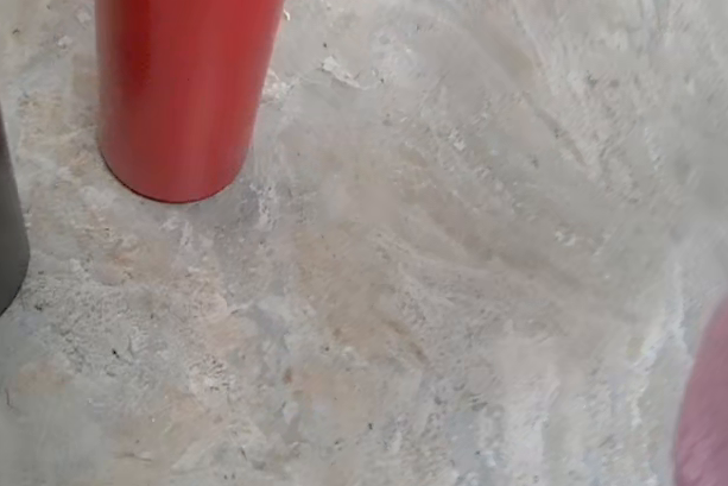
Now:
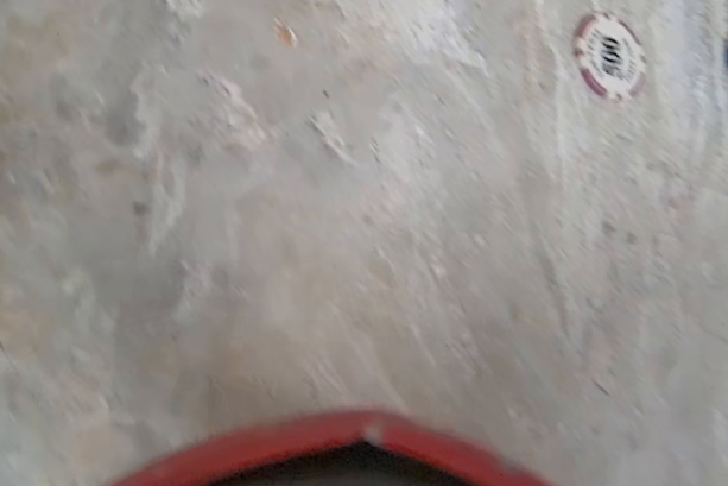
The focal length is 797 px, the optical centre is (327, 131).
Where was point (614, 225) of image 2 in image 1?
[596, 77]
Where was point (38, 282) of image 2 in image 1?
[147, 226]
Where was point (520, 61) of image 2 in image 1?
out of view
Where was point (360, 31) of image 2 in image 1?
out of view
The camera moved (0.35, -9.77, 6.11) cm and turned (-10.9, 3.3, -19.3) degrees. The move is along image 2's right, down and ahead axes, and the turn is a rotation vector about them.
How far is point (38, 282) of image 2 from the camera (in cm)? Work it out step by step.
Match in image 1: (147, 226)
Lens distortion: small, but non-square pixels can throw off triangulation
Estimated depth ≈ 25.3 cm
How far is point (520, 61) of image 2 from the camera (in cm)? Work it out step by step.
Match in image 1: out of view, so can't triangulate
Estimated depth ≈ 35.0 cm
